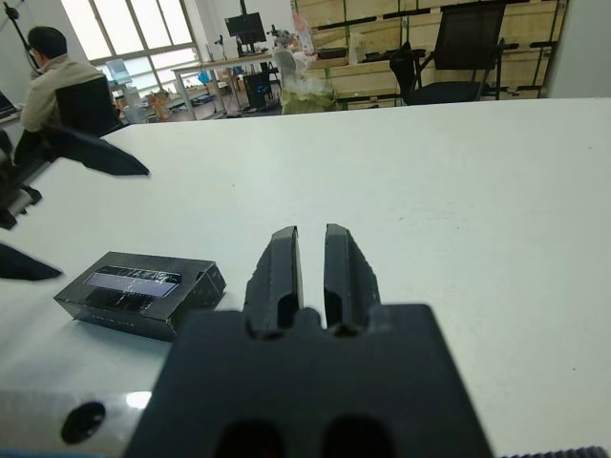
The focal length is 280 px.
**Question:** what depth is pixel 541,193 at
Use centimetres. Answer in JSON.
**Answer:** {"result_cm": 26.7}

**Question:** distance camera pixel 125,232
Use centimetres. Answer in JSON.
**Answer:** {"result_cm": 32.5}

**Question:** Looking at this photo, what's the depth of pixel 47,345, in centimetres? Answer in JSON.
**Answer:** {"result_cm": 20.3}

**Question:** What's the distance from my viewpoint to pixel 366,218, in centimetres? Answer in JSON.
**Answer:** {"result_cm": 27.6}

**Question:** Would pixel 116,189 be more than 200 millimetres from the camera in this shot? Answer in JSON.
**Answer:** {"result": true}

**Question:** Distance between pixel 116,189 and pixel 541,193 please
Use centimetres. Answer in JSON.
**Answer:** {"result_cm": 56.0}

